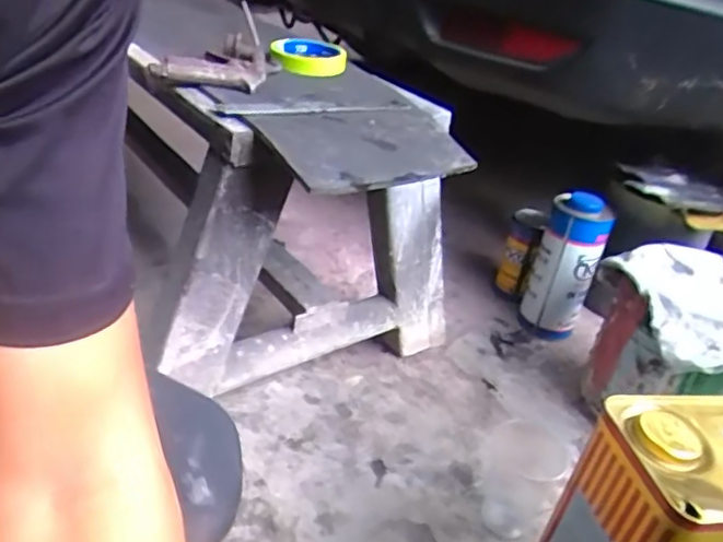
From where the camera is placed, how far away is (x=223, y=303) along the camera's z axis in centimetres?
63.1

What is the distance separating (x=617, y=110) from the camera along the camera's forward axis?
30.70 inches

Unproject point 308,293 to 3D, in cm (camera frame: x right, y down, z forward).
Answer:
(-6.3, 2.7, 76.7)

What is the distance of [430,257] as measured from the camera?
2.605ft

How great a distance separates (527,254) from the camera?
958mm

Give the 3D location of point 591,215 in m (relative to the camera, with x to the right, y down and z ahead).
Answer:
(0.321, -0.077, 0.893)

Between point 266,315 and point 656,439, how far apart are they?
58.3cm

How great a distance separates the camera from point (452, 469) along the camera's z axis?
71.0 cm

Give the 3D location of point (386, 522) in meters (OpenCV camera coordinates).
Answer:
(0.025, 0.255, 0.647)

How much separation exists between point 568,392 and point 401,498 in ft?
0.968

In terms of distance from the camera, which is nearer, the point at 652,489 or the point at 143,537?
the point at 143,537

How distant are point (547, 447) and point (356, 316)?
0.269 metres

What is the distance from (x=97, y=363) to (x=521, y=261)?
78.7 centimetres

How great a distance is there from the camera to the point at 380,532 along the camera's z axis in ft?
2.078

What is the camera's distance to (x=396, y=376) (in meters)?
0.833

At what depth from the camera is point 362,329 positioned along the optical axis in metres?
0.787

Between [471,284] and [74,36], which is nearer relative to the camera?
[74,36]

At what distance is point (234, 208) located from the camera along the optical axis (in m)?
0.587

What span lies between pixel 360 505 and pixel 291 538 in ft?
0.277

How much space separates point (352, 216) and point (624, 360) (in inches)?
21.38

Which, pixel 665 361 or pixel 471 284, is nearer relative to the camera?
pixel 665 361

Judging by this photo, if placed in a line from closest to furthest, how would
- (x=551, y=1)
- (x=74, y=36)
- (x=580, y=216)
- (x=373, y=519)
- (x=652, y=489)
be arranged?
1. (x=74, y=36)
2. (x=652, y=489)
3. (x=373, y=519)
4. (x=551, y=1)
5. (x=580, y=216)

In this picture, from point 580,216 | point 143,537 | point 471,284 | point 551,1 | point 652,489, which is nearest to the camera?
point 143,537
